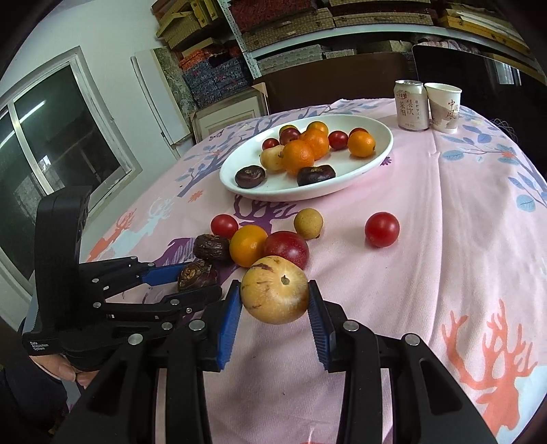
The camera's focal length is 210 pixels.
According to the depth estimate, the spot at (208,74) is 114.7cm from the camera.
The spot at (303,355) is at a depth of 12.3cm.
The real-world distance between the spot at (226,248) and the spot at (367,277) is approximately 12.6cm.
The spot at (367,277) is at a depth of 14.8cm.
